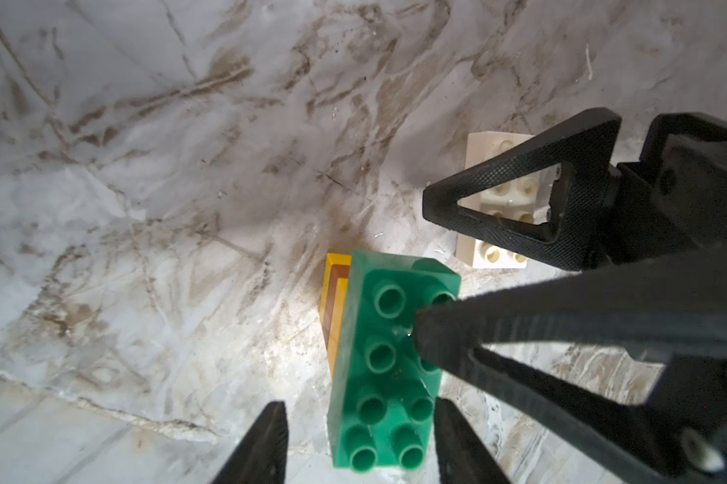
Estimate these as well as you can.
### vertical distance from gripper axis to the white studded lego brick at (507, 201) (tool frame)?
2.2 cm up

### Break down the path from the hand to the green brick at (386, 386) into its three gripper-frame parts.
0.7 cm right, 0.2 cm up and 0.8 cm forward

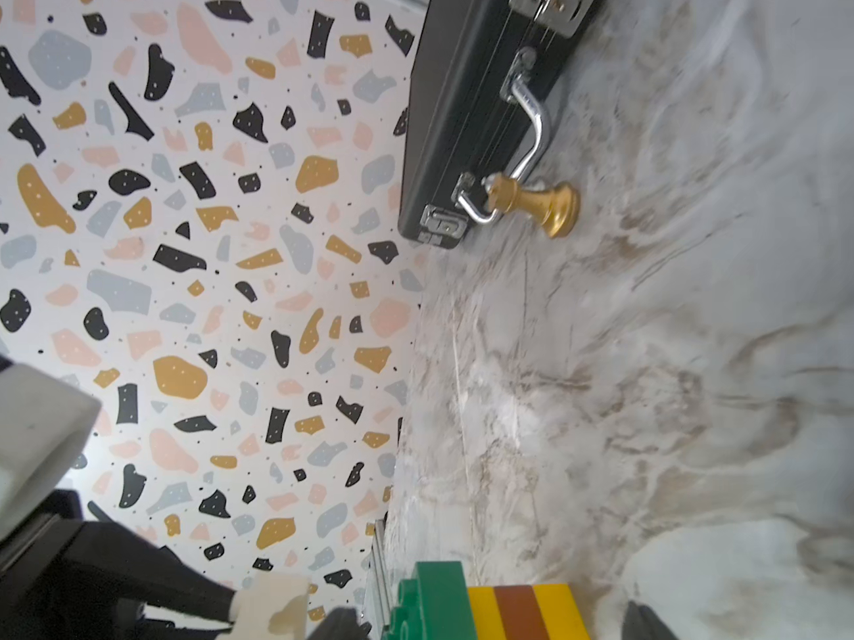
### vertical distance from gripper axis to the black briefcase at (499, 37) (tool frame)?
13.9 cm up

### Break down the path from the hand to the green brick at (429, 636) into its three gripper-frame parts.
2.3 cm left, 5.6 cm down and 3.8 cm forward

